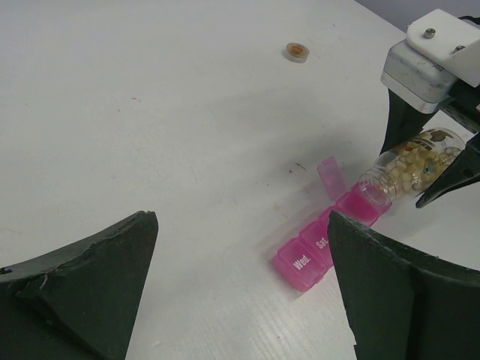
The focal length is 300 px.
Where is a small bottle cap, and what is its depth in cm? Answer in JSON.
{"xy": [297, 52], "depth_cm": 47.3}
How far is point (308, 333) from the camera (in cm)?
23.0
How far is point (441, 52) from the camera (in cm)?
16.1
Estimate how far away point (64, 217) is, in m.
0.251
